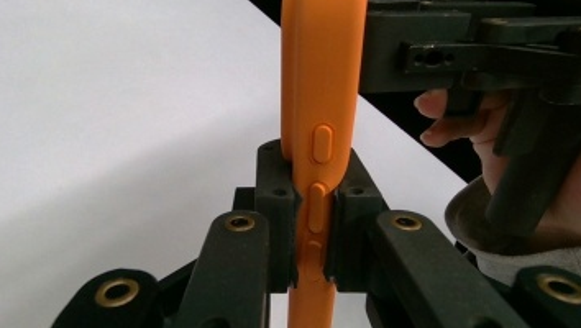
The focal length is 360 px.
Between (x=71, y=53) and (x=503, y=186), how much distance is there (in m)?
0.330

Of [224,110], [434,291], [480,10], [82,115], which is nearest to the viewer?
[434,291]

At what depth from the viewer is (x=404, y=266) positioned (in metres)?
0.063

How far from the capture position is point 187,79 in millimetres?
348

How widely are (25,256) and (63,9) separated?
249mm

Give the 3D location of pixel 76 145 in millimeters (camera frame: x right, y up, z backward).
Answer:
(-149, 13, -242)

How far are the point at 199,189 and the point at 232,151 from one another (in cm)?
5.6

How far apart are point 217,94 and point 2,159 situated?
0.622 feet

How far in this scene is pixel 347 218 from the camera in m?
0.085

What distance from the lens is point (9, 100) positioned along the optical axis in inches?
9.37

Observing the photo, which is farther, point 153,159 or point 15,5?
point 15,5

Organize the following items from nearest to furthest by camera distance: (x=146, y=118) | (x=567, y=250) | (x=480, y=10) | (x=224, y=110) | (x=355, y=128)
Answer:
(x=480, y=10)
(x=567, y=250)
(x=146, y=118)
(x=224, y=110)
(x=355, y=128)

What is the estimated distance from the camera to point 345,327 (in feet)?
0.834

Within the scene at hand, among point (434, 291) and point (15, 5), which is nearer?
point (434, 291)

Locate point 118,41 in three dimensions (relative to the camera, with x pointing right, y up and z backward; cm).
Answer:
(-16.3, 11.6, -33.4)

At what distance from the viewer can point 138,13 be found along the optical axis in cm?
37.8

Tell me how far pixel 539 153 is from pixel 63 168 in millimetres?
267

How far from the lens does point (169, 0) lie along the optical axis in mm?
427

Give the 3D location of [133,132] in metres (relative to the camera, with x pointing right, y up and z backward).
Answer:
(-0.122, 0.025, -0.274)

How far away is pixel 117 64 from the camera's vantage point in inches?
12.32

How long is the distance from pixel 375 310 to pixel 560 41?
9.8 cm

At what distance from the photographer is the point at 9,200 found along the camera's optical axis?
19.8cm

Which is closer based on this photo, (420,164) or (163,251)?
(163,251)
